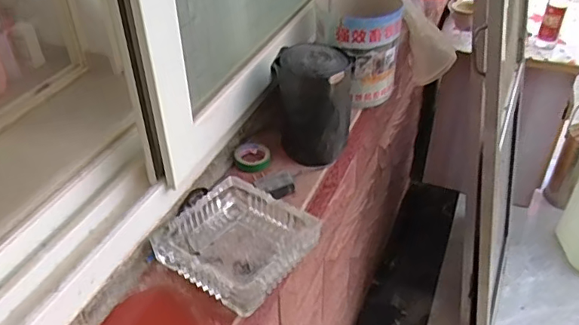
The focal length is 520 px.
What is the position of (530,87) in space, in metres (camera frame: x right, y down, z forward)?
(0.842, -0.261, 1.817)

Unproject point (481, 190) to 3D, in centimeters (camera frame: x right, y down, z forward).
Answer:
(43.0, 6.3, 116.6)

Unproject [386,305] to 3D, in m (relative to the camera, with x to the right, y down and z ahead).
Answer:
(0.319, 0.472, 1.715)

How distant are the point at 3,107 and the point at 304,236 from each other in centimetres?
222.9

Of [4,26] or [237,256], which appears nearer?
[237,256]

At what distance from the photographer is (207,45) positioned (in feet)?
2.125

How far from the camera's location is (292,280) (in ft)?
2.640

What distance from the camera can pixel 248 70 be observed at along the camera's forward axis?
0.766m

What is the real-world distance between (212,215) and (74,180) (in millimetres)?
168

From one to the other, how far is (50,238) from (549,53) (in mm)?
1678

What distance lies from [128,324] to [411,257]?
1561 millimetres

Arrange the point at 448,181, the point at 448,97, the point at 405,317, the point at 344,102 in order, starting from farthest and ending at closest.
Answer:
1. the point at 448,181
2. the point at 448,97
3. the point at 405,317
4. the point at 344,102

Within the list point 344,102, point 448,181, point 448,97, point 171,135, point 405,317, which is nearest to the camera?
point 171,135

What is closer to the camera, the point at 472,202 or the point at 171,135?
the point at 171,135

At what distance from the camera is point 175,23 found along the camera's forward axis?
54.3 cm

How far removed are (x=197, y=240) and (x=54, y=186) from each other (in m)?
0.171

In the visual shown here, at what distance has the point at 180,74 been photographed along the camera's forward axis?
57.2 centimetres

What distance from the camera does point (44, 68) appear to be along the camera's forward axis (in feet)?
8.787

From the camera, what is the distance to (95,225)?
1.929 feet

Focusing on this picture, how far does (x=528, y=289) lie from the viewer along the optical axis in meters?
1.790

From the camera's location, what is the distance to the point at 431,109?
6.708ft

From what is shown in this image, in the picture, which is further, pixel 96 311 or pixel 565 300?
pixel 565 300

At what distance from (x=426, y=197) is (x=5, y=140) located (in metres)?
1.691
